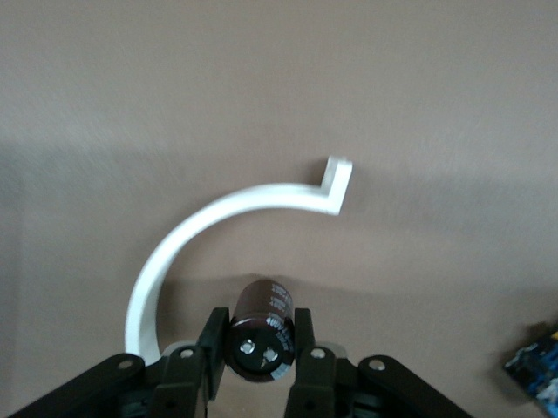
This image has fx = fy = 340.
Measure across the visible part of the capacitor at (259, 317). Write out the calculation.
Physical size ≈ 5.1 cm
Edges: (259, 279), (259, 381)
Size in the image = 381 − 279 = 102 px
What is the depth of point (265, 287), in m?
0.173
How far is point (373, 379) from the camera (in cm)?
10.3
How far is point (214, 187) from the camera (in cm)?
18.1
